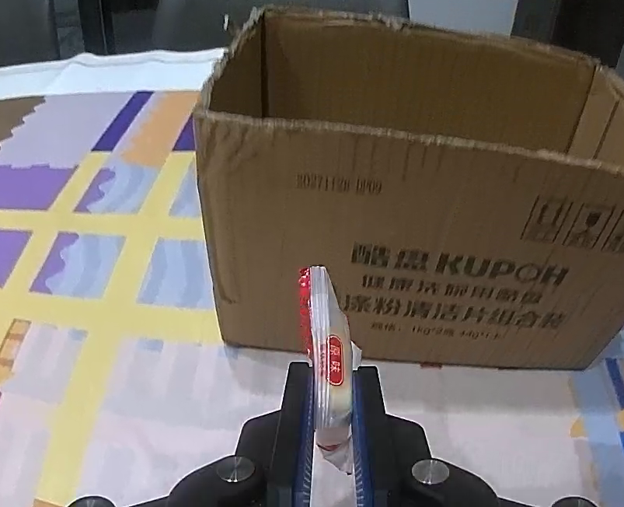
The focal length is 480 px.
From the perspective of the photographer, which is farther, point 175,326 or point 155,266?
point 155,266

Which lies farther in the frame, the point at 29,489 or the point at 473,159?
the point at 29,489

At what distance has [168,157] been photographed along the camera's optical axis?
420 mm

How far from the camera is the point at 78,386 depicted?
24.8 centimetres

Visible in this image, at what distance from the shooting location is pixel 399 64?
28.6 centimetres

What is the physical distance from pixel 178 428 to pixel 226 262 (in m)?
0.095

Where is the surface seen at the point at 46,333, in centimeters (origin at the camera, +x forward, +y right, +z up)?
(27.3, -17.2, -5.1)

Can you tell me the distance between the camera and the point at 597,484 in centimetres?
21.0

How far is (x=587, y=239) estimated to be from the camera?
7.35 inches

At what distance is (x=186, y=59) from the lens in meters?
0.600

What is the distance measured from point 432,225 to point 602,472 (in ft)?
0.595

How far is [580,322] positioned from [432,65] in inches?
7.11

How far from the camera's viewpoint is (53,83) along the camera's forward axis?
1.838 ft

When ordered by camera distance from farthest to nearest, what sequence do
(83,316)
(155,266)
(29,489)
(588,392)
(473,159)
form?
1. (155,266)
2. (83,316)
3. (588,392)
4. (29,489)
5. (473,159)

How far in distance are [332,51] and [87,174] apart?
25.2 centimetres

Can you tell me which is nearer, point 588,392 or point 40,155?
point 588,392

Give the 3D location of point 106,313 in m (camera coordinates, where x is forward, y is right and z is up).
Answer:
(0.289, -0.133, -0.039)

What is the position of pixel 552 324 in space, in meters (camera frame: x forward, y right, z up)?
(0.231, 0.128, -0.038)

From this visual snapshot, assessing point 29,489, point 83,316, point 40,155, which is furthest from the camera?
point 40,155

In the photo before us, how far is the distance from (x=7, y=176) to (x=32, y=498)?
32.4cm

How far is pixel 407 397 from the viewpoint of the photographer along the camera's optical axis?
0.835 ft

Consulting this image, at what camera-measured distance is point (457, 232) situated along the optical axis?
0.192m

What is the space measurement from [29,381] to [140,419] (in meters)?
0.080
